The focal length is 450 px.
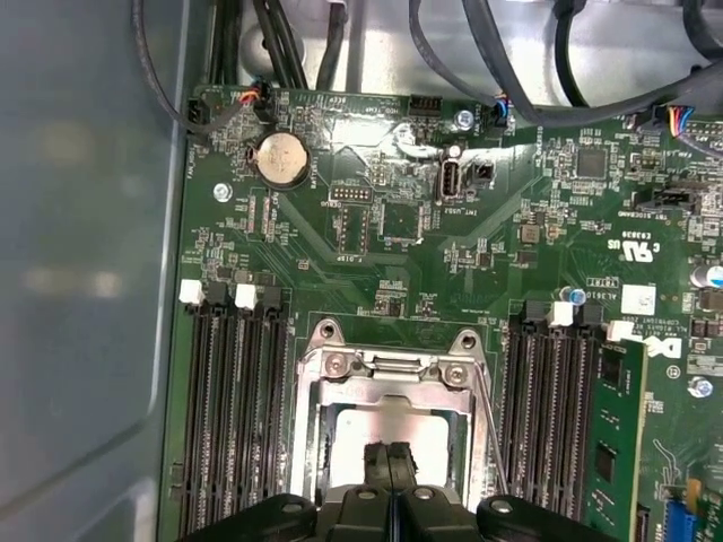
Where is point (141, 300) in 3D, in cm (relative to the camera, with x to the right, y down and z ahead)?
(-7.8, 0.9, 16.0)

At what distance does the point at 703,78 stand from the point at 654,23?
0.149 ft

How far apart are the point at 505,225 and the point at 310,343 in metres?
0.091

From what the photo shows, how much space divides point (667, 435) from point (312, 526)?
0.153 meters

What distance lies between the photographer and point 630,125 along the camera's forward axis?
0.177 meters

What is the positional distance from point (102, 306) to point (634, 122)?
0.205 meters

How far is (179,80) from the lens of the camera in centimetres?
17.4

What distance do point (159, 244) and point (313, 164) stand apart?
0.220 feet

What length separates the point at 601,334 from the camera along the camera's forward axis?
0.166 m

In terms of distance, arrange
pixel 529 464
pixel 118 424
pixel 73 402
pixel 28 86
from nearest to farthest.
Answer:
pixel 28 86, pixel 73 402, pixel 118 424, pixel 529 464

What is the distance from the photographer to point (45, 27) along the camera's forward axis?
106 millimetres

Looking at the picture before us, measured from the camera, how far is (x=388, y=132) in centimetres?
17.9

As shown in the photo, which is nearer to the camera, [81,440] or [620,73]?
[81,440]

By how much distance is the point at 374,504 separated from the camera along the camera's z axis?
0.336 feet

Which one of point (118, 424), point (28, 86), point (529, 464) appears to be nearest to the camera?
point (28, 86)

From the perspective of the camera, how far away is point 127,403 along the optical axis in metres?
0.154

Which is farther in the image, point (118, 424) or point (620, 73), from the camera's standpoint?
point (620, 73)

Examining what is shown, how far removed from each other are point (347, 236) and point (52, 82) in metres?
0.105

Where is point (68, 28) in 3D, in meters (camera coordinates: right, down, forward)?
(-0.075, -0.063, 0.114)

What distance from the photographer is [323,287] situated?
179mm

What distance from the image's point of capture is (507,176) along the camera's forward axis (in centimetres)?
17.8

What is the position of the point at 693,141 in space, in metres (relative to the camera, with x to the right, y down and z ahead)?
(0.121, -0.048, 0.160)

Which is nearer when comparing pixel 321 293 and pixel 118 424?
pixel 118 424
